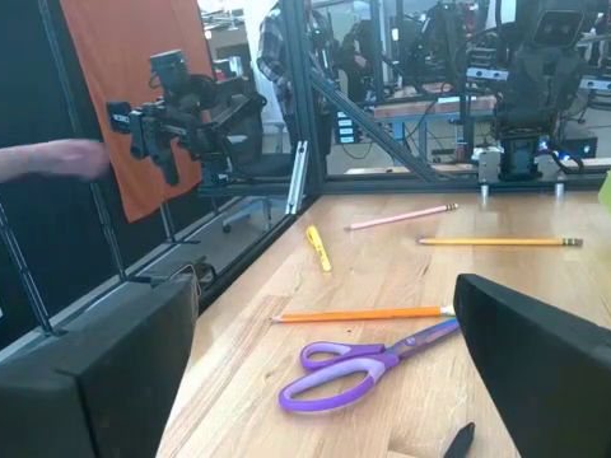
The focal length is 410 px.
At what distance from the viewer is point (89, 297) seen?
2399 mm

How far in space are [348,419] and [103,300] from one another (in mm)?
2376

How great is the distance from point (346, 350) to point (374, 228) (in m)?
0.297

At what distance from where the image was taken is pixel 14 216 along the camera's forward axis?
201.7 centimetres

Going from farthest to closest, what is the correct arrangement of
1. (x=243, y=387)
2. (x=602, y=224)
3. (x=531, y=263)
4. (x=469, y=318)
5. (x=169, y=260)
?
(x=169, y=260) > (x=602, y=224) > (x=531, y=263) > (x=243, y=387) > (x=469, y=318)

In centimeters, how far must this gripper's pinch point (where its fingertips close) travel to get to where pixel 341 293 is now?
36.5

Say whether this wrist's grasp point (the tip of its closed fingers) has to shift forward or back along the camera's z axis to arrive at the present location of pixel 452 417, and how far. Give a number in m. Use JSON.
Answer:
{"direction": "forward", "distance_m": 0.184}

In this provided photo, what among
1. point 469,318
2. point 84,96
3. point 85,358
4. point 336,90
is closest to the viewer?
point 85,358

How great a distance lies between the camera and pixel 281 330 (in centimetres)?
41.7

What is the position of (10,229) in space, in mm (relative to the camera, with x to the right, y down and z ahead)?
(-1472, 3, 2006)

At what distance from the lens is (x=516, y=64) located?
501mm

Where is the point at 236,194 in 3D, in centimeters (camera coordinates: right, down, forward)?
(-15.0, -7.5, 88.6)

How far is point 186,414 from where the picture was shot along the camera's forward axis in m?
0.326

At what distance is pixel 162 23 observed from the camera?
2871mm

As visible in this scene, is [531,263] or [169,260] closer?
[531,263]

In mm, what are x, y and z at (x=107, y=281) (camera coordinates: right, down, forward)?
(-1226, 326, 2517)

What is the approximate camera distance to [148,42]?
2767 millimetres

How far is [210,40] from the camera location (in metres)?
3.420

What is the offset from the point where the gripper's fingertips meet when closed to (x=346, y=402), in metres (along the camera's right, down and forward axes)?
(0.024, 0.112, 0.201)

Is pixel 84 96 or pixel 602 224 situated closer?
pixel 602 224

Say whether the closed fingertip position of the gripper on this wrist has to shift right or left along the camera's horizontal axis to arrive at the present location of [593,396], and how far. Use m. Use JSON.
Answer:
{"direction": "right", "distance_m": 0.038}

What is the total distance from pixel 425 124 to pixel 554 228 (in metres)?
1.493

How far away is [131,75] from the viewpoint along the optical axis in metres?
2.634

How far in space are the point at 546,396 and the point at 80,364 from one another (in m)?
0.080

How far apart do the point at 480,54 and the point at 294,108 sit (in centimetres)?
34.6

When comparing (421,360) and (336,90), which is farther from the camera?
(336,90)

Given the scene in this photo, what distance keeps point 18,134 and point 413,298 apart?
231.2cm
